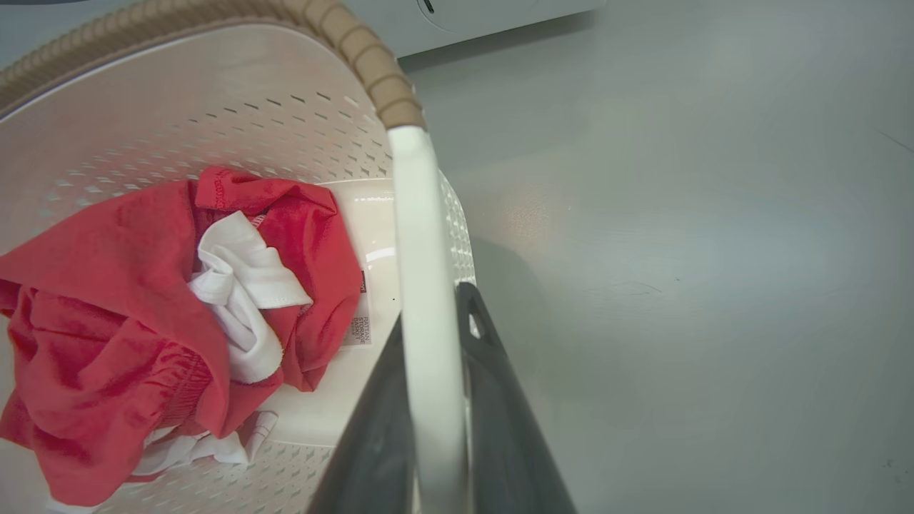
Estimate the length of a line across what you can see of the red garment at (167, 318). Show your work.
Real size ≈ 14.1 cm
Opposite edges: (104, 202), (229, 433)
Size in the image = √((229 − 104)² + (433 − 202)²) = 263 px
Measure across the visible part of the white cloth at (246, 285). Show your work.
Real size ≈ 8.4 cm
Opposite edges: (217, 222), (281, 359)
Size in the image = √((281 − 217)² + (359 − 222)²) = 151 px
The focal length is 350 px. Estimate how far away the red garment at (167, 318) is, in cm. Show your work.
Depth = focal length × real size / size in the image = 350 × 14.1 / 263 = 18.8 cm
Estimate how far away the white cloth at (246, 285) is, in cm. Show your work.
Depth = focal length × real size / size in the image = 350 × 8.4 / 151 = 19.5 cm
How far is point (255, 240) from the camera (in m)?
0.201
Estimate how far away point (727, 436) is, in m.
0.193
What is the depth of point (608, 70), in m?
0.215
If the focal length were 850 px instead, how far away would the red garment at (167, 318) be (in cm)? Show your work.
Depth = focal length × real size / size in the image = 850 × 14.1 / 263 = 45.6 cm
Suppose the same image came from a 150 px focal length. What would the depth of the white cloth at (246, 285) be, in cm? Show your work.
Depth = focal length × real size / size in the image = 150 × 8.4 / 151 = 8.3 cm
